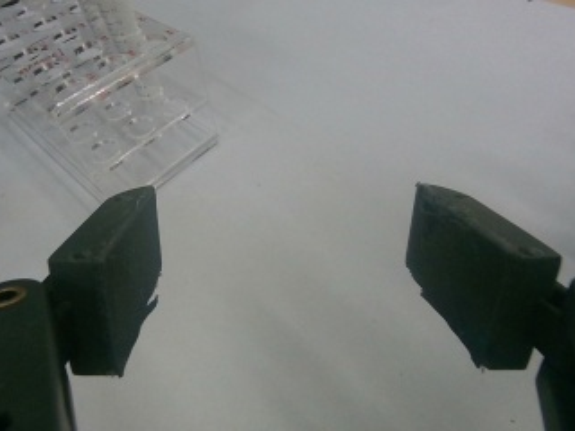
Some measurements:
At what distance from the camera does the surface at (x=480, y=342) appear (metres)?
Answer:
0.080 m.
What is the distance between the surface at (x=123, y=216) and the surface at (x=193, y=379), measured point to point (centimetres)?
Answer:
10.7 cm.
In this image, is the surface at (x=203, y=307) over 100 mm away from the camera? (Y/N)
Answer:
Y.
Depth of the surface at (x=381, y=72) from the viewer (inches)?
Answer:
11.1 in.
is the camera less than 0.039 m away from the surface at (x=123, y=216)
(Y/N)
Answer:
N.
